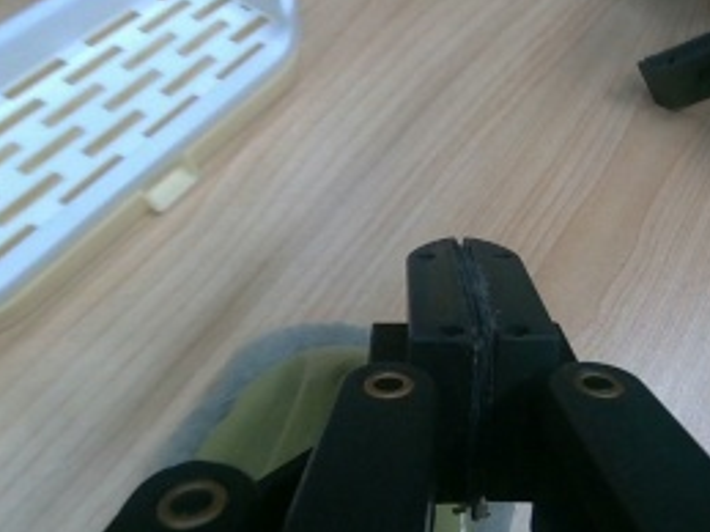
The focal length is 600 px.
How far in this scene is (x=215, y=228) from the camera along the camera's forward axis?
0.623 feet

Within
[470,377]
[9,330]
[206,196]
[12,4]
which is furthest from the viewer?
[12,4]

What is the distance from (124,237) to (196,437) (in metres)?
0.067

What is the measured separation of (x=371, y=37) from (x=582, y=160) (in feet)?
0.308

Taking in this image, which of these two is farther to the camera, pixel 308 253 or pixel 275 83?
pixel 275 83

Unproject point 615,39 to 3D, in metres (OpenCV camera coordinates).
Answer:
(0.107, -0.093, 0.236)

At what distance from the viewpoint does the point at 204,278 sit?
18.2 cm

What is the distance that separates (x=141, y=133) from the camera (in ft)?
0.629

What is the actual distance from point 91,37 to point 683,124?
0.705 feet

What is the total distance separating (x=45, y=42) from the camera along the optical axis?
7.88 inches

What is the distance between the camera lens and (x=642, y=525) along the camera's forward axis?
0.050m

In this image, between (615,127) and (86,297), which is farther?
(615,127)

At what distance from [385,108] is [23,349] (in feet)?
0.449

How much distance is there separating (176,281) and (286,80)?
0.267 ft

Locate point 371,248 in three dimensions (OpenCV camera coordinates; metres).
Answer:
(0.006, -0.006, 0.187)

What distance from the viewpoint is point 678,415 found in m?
0.163

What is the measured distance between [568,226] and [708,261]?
0.048 meters

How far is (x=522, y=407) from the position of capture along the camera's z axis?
0.271 ft

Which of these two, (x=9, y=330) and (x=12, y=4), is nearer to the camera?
(x=9, y=330)

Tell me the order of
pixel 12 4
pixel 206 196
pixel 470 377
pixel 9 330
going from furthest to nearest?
pixel 12 4 → pixel 206 196 → pixel 9 330 → pixel 470 377

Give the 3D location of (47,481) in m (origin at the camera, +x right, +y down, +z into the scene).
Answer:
(-0.077, 0.054, 0.155)

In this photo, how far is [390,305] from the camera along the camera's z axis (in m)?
0.178

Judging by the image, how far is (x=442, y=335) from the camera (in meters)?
0.083
